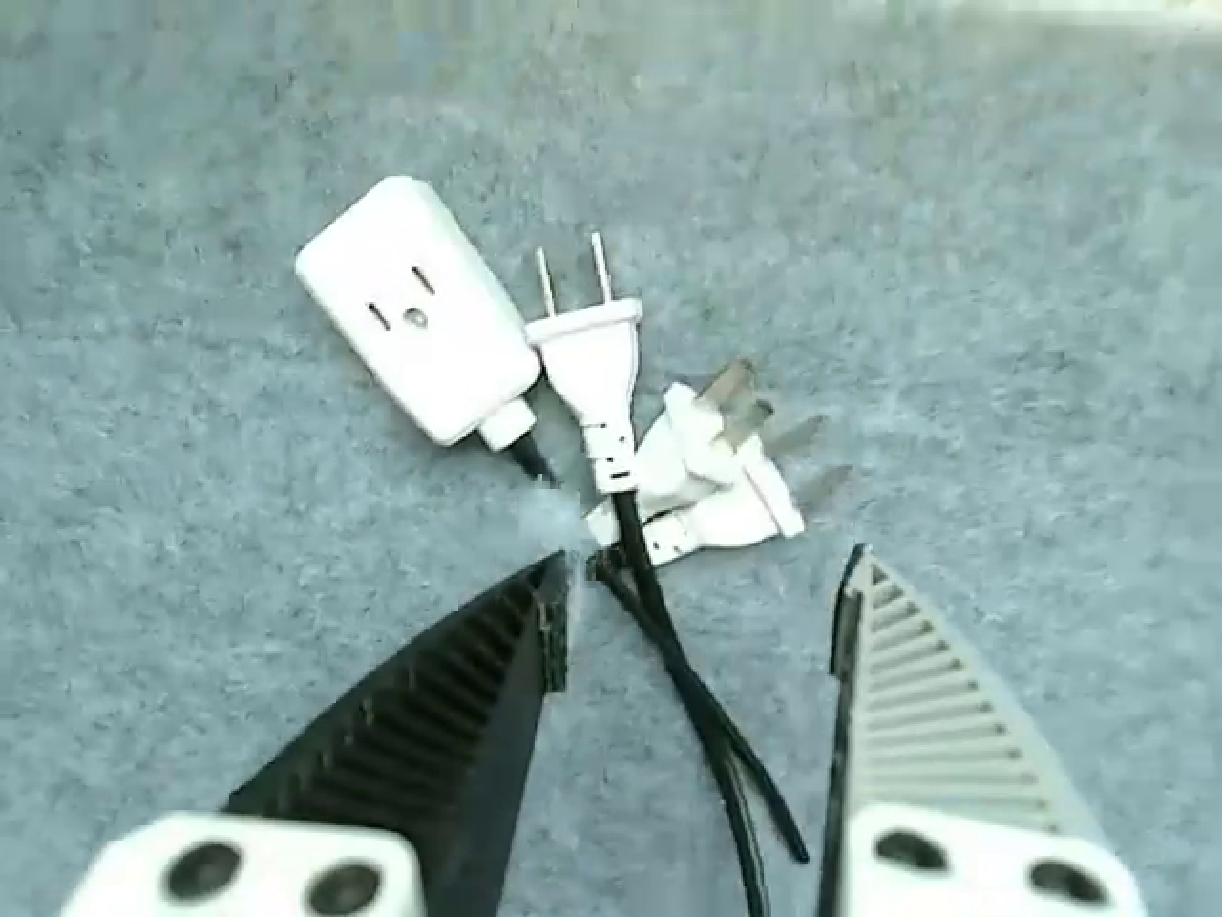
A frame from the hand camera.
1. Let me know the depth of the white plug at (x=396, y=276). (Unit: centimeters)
Roughly 17 cm from the viewpoint.
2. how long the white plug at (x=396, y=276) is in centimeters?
It measures roughly 6 cm.
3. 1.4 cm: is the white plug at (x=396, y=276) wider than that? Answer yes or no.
Yes.
